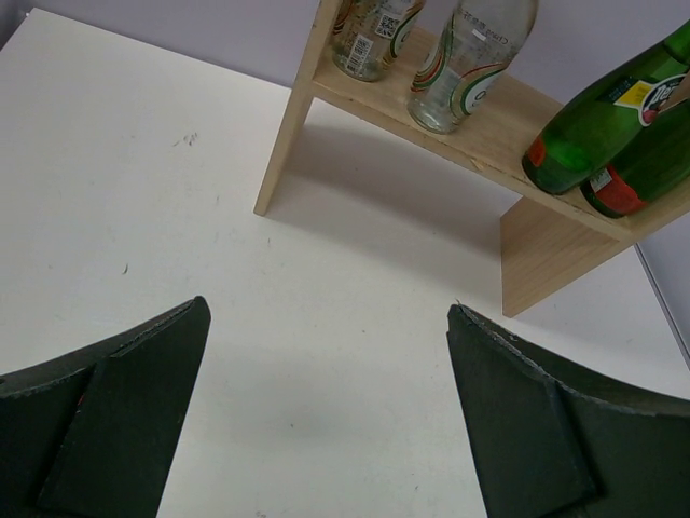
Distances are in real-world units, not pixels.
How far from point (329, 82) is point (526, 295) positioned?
408 millimetres

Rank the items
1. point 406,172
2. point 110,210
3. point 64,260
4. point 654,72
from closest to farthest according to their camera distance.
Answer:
point 654,72, point 64,260, point 110,210, point 406,172

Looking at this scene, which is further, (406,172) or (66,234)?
(406,172)

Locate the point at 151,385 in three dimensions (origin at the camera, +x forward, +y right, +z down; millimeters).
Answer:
(107, -49, 32)

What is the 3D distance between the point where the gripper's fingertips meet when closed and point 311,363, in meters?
0.340

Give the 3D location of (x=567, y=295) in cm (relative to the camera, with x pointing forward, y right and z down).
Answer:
(69.3, 37.1, 5.5)

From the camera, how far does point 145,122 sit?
0.561 m

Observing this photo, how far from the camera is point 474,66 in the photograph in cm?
34.6

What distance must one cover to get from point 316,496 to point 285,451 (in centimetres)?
5.2

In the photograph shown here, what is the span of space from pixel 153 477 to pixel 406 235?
546 millimetres

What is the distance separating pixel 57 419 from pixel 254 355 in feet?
1.291

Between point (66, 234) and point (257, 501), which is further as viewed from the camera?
point (66, 234)

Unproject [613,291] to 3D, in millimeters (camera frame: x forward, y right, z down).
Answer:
(742, 481, 53)

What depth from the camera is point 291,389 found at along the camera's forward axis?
45.1 cm

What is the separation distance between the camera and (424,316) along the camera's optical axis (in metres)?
0.564

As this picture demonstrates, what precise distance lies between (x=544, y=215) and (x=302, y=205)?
0.340 metres

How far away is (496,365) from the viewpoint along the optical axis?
10.3 cm

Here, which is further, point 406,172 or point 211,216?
point 406,172

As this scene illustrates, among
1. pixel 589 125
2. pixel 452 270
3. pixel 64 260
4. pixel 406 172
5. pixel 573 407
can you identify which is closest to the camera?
pixel 573 407

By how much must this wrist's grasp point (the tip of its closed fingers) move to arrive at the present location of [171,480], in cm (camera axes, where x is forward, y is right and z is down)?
(22.2, -14.6, 17.7)

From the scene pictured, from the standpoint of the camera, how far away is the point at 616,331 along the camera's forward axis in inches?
27.14

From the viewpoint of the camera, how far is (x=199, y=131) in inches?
23.08

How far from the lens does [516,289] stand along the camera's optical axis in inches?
24.49

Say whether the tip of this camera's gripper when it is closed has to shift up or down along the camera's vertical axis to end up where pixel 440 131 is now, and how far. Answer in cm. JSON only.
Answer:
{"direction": "up", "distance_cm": 14.4}

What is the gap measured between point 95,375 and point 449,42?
360mm

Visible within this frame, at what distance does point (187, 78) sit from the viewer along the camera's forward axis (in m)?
0.630

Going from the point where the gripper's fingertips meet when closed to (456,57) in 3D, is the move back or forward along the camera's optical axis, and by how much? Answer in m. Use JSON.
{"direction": "forward", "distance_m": 0.198}
